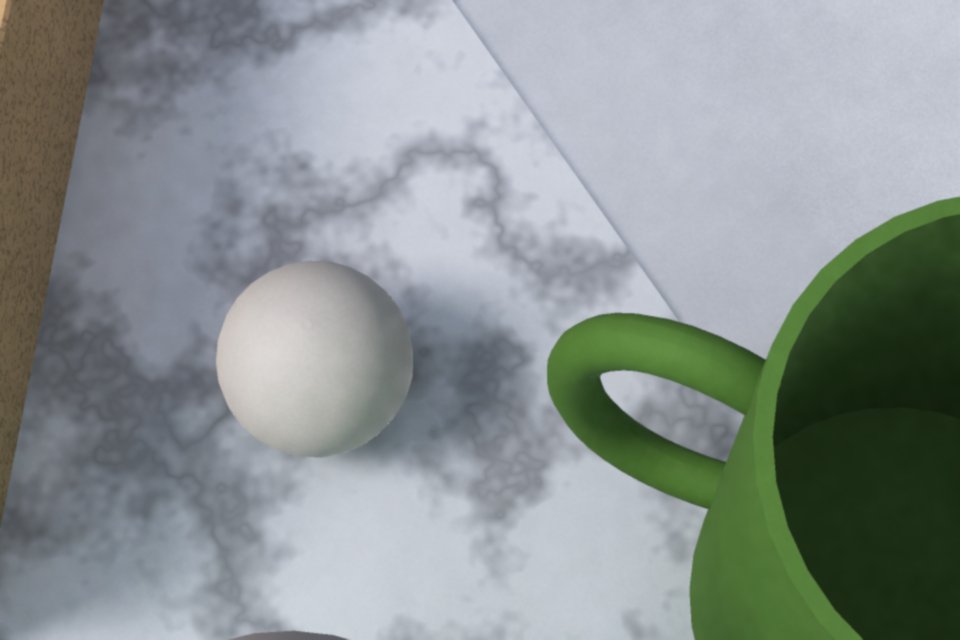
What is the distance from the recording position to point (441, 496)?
0.407 m

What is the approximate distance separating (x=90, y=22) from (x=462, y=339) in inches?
4.42

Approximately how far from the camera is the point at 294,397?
378 millimetres

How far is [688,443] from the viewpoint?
41.0cm

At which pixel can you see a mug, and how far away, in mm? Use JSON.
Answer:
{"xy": [829, 444], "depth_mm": 406}

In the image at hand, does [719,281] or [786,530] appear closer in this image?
[786,530]

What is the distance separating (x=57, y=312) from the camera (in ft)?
1.385

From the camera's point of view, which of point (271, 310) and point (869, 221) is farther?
point (869, 221)

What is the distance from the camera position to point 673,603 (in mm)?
398

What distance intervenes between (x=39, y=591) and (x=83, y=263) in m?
0.073

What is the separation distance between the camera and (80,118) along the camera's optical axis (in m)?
0.437

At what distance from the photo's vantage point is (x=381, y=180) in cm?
43.2

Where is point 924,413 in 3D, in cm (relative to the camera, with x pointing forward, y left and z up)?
(40.8, -9.4, -2.0)

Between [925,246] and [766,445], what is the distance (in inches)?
1.94

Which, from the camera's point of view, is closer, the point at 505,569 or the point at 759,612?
the point at 759,612

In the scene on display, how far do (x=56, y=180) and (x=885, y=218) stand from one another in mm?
183

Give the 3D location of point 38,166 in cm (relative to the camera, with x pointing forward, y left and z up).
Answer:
(40.7, 9.3, 3.2)

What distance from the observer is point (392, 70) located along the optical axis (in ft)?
1.450
